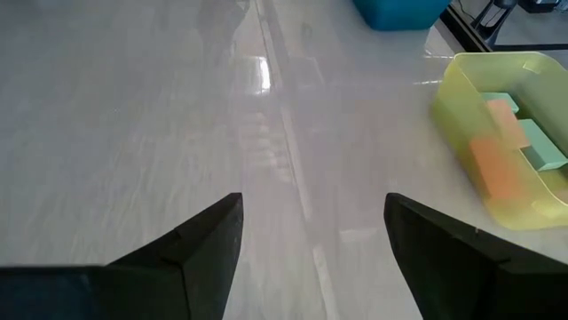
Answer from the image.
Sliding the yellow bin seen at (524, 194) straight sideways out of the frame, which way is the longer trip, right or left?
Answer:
left
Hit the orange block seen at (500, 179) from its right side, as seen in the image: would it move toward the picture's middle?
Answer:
yes
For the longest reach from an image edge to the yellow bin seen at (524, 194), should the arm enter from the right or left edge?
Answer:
left
